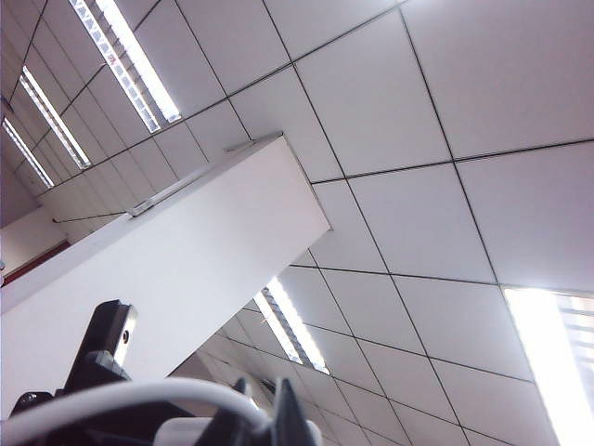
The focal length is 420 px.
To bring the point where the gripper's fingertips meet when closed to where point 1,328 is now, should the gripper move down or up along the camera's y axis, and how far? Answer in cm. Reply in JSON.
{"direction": "down", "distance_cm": 29.7}

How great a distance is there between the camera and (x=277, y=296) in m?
3.069

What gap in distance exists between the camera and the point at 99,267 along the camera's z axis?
151.2 cm

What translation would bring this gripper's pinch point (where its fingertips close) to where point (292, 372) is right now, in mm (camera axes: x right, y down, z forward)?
(-73, 1254, 3535)

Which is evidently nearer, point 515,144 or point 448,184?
point 515,144

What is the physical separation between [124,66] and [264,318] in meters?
2.059

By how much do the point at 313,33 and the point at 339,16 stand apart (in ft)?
0.470

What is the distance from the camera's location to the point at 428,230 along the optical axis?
1.808 metres

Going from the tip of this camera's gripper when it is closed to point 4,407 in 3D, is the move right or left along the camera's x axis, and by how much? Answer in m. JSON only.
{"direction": "left", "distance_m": 0.923}

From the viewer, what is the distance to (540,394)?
6.313 feet

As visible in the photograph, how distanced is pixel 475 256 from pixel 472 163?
1.406 ft

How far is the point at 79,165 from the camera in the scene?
4.107m

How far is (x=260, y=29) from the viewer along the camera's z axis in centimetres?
178.6

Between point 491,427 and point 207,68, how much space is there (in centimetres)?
242.1

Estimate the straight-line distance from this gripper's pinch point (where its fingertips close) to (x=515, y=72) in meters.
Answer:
1.400

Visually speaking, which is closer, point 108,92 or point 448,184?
point 448,184

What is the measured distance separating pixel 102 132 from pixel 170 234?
216.9 cm

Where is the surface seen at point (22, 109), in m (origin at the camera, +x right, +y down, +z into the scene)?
(-2.787, -1.119, 4.218)

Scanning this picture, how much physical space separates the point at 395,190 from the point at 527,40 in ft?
2.490

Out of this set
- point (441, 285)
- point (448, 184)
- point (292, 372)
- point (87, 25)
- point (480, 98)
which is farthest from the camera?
point (292, 372)

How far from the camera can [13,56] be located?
3.719 metres

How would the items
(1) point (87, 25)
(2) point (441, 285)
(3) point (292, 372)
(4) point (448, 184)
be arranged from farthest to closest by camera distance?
(3) point (292, 372)
(1) point (87, 25)
(2) point (441, 285)
(4) point (448, 184)

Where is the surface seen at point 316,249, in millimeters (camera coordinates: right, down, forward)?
(84, 161, 2427)

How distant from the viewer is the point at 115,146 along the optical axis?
3.397 meters

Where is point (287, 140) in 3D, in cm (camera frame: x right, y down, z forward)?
(-7.4, -39.7, 207.1)

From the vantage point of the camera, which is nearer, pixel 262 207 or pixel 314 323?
pixel 262 207

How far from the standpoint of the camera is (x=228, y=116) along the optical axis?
2254 mm
